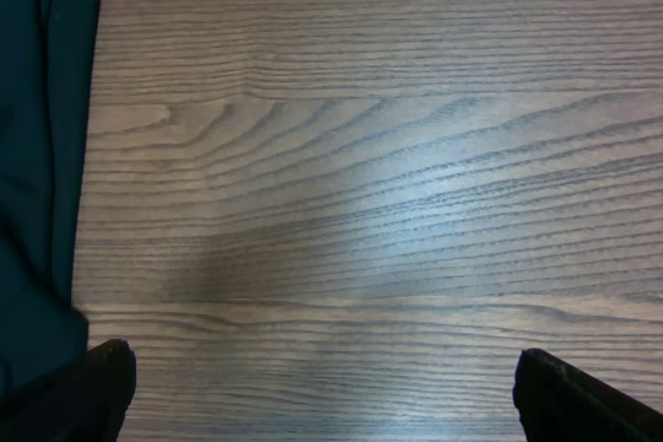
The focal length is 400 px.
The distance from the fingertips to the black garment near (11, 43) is 273 millimetres.
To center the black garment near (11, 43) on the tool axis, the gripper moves 188 millimetres to the left and 64 millimetres up.
